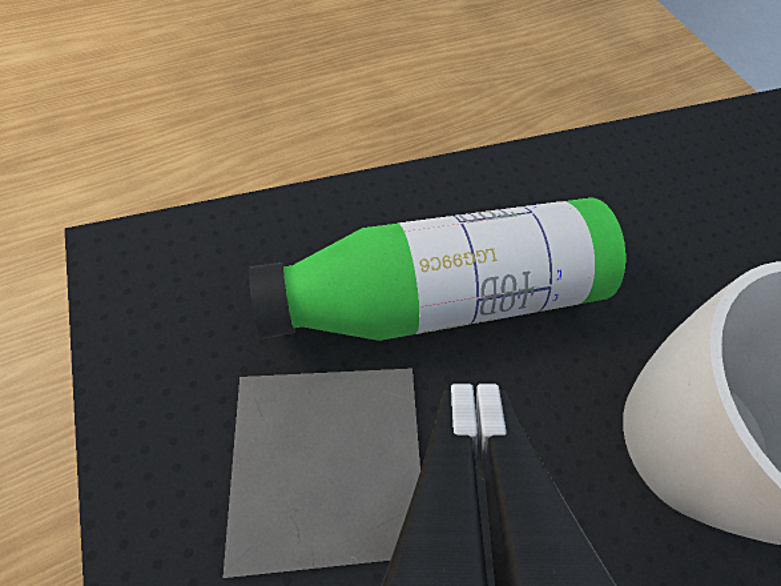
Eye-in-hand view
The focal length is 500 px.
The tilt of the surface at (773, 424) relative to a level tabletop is 75°.
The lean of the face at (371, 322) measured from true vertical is 20°.
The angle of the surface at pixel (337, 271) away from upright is 69°.
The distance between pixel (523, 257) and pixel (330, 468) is 11.5 centimetres.
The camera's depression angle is 63°.
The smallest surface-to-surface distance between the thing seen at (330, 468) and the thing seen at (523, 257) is 1.4 centimetres.
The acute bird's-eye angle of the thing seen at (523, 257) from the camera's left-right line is 12°.
